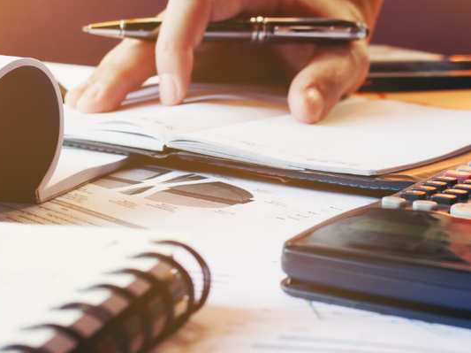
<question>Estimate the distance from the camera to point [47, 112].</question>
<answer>27.4cm</answer>
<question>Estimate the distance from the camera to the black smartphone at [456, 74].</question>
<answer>55.6cm</answer>
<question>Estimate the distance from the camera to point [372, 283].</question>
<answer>20.6cm</answer>
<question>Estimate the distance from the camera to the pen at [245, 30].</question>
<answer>43.1cm</answer>
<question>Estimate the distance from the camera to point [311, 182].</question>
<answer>30.9cm</answer>
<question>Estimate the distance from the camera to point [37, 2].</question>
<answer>62.2cm</answer>
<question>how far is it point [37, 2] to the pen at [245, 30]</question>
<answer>25.1cm</answer>
